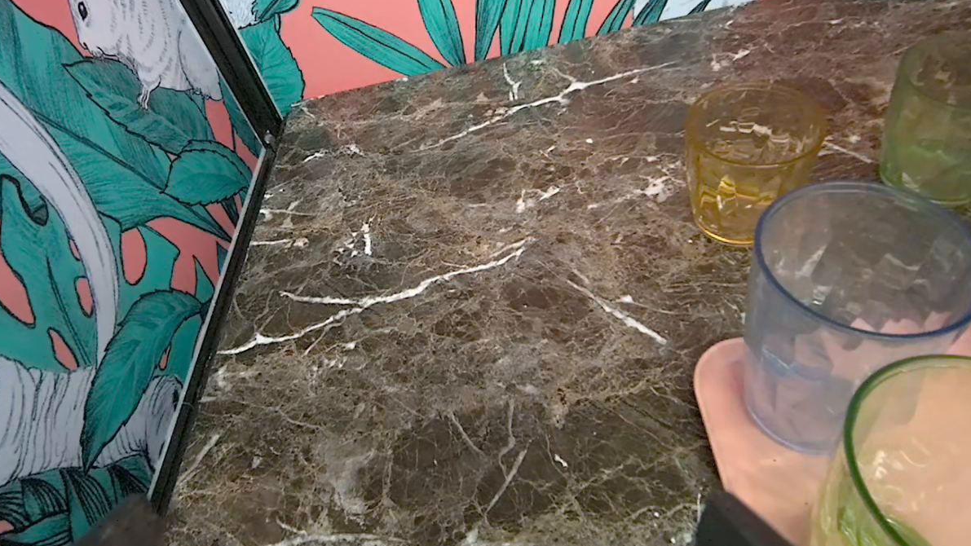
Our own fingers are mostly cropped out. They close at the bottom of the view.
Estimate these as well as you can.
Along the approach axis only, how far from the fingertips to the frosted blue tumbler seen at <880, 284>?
16.6 centimetres.

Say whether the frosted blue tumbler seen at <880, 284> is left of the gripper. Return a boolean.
False

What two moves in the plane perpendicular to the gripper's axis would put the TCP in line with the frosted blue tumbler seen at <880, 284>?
Right: 23.3 centimetres, down: 6.7 centimetres.

